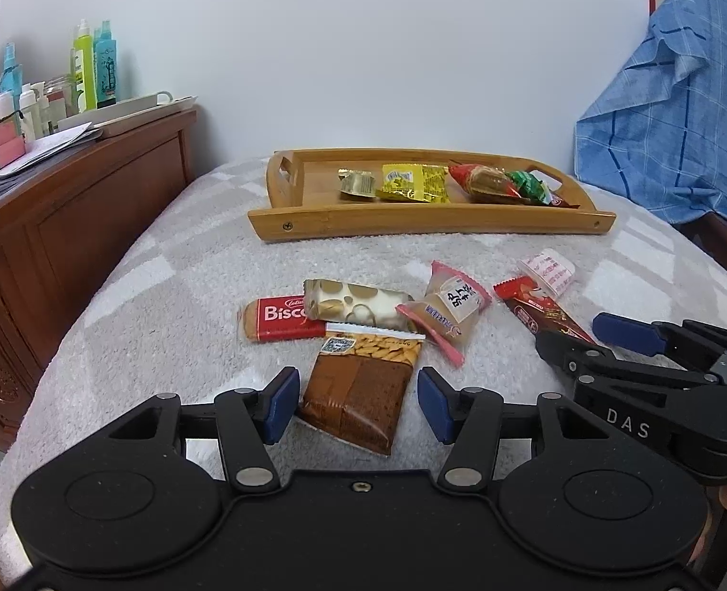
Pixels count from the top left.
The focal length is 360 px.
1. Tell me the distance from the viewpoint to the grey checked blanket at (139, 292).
24.8 cm
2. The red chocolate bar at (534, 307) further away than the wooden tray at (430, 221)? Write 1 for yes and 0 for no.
0
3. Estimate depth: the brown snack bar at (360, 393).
14.4 cm
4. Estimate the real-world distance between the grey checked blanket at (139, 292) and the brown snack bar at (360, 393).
21.3 cm
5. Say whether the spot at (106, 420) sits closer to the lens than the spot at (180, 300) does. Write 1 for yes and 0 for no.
1
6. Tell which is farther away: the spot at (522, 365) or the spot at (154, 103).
the spot at (154, 103)
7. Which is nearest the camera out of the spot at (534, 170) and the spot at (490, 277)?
the spot at (490, 277)
